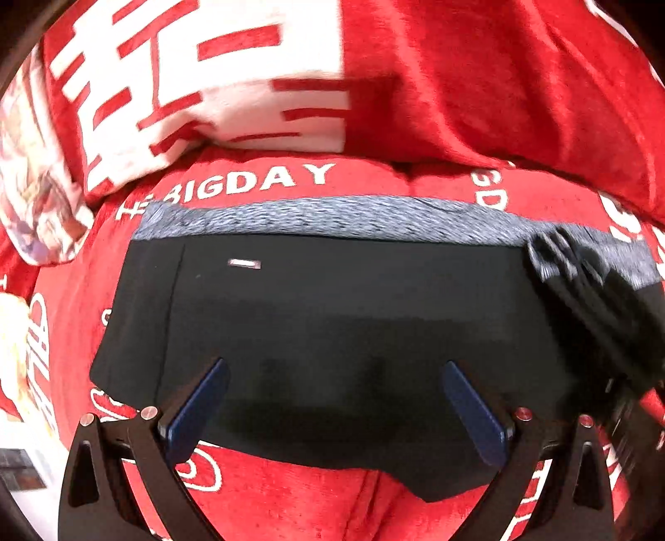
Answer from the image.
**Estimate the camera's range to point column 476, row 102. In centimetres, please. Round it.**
Approximately 16 centimetres.

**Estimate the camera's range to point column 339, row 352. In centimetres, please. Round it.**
Approximately 16 centimetres.

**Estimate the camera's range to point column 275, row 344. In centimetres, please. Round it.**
Approximately 16 centimetres.

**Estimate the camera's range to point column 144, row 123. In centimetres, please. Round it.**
Approximately 17 centimetres.

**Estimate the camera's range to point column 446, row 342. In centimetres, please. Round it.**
Approximately 16 centimetres.

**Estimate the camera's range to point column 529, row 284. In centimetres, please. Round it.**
Approximately 16 centimetres.

